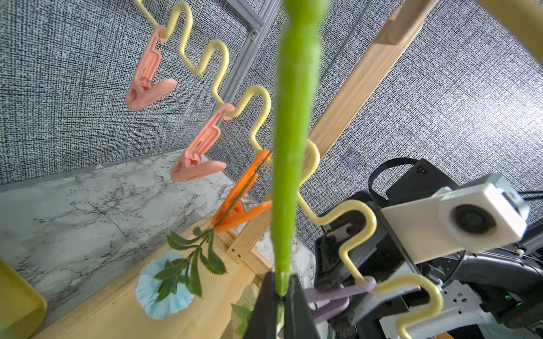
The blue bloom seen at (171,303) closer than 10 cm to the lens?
nope
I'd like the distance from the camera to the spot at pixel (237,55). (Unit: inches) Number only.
25.2
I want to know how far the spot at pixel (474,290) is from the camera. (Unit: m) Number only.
0.331
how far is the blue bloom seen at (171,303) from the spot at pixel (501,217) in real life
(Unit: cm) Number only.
29.0
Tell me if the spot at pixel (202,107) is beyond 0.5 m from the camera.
yep
